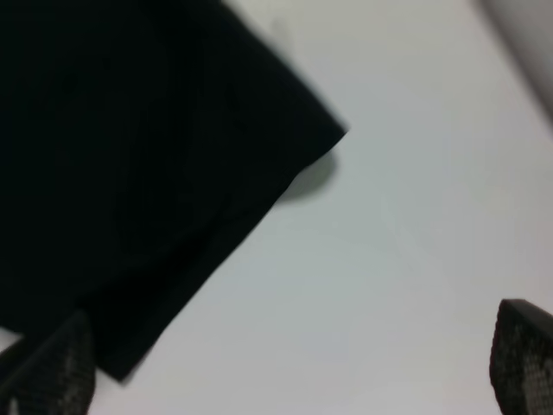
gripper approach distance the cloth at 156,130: 18.9 cm
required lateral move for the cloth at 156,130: left
